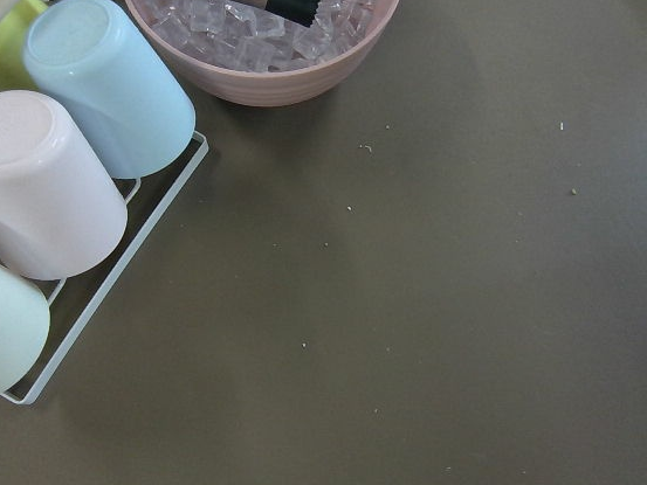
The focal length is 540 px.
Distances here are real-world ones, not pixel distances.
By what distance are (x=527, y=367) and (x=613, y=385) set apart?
0.06 meters

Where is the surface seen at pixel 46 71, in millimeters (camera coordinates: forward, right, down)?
(262, -136, -84)

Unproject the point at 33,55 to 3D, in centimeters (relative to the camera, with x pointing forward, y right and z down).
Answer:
(26.5, -14.4, -9.3)

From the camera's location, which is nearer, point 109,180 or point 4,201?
point 4,201

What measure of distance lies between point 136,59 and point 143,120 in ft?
0.11

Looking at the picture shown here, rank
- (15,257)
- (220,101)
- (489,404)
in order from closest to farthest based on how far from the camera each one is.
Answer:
(15,257)
(489,404)
(220,101)

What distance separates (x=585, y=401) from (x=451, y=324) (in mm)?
105

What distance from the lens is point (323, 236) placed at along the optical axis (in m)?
0.41

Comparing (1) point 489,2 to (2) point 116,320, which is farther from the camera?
(1) point 489,2

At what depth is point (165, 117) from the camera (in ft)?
1.01

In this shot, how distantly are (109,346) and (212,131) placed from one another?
0.598 feet

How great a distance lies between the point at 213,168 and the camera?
0.42 meters

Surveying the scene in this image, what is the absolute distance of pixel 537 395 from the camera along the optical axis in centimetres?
38.5

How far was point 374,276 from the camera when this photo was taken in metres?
0.41

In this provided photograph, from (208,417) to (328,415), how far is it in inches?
3.17

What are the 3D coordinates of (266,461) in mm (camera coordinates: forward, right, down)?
(359, -38, 144)

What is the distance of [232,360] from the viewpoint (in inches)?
14.91

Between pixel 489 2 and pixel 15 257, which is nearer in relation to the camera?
pixel 15 257

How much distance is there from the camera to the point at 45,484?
1.134 feet

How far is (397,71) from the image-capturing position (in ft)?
1.53

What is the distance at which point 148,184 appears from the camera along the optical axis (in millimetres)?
416

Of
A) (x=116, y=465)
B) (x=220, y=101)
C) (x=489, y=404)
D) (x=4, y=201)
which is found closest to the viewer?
(x=4, y=201)

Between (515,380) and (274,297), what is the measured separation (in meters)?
0.18
